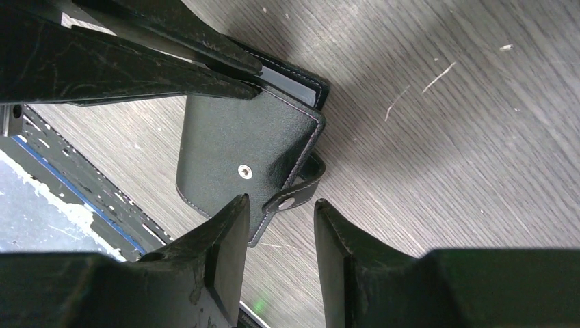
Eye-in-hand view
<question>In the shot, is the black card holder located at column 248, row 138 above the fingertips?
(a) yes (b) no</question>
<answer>a</answer>
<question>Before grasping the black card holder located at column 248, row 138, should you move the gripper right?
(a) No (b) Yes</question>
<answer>a</answer>
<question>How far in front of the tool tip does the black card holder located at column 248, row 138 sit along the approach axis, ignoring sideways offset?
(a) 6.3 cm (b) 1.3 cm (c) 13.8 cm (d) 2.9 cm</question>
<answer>d</answer>
